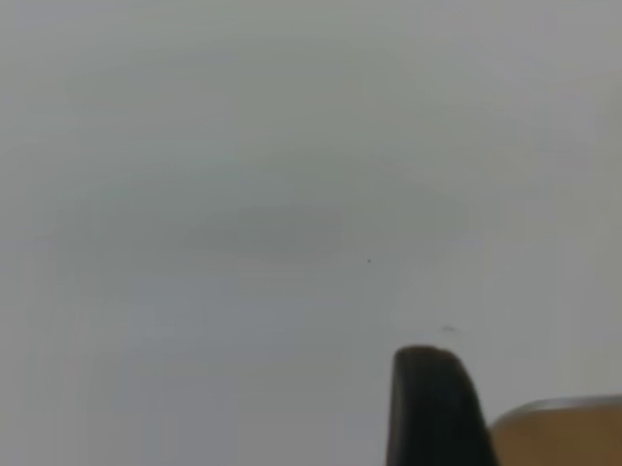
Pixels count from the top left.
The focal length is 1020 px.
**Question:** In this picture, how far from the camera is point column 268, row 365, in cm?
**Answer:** 46.7 centimetres

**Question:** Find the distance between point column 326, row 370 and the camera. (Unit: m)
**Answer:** 0.467 metres

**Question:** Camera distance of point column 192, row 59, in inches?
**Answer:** 20.9 inches

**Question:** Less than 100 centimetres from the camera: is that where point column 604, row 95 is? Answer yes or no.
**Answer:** Yes

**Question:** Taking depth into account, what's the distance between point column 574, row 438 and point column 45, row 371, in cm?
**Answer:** 104.0 centimetres

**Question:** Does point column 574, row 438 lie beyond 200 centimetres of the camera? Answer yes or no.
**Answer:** No

